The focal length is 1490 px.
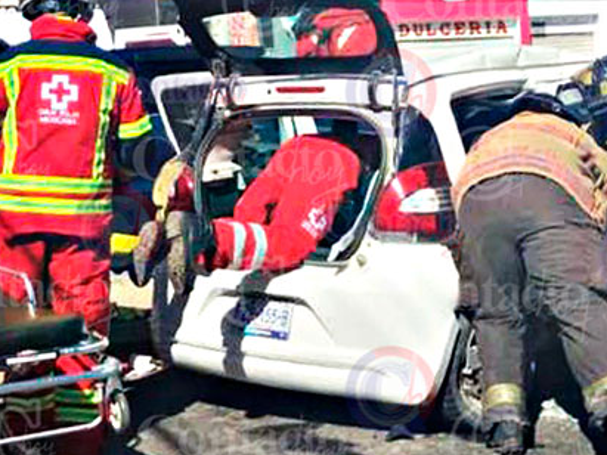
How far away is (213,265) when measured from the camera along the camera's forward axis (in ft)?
22.4

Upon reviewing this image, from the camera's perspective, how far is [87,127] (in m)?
6.09

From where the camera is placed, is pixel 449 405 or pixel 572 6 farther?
pixel 572 6

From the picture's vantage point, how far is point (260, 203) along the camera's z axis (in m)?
7.08

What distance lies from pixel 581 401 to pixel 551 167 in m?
1.37

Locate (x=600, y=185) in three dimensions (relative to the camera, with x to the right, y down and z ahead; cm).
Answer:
(129, -18, 653)

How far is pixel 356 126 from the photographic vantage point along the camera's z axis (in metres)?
7.04

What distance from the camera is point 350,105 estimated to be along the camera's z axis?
6549 millimetres

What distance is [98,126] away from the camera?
6117mm

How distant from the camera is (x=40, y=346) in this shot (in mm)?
5073

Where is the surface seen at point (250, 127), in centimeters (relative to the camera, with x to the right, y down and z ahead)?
(-26, -49, 730)

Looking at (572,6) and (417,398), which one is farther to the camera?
(572,6)

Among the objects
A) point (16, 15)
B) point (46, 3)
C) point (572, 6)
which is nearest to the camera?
point (46, 3)

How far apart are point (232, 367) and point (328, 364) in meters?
0.57

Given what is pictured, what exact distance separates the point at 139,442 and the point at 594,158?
2388mm

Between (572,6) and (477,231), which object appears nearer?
(477,231)

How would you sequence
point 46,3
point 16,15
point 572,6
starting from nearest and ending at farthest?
point 46,3, point 16,15, point 572,6

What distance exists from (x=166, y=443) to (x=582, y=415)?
6.31 ft

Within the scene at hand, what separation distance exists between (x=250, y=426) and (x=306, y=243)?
0.96 metres

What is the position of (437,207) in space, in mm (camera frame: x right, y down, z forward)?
(571, -84, 6364)

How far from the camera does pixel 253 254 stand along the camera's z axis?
677 centimetres

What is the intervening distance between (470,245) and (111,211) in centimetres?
153

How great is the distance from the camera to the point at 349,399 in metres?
6.75
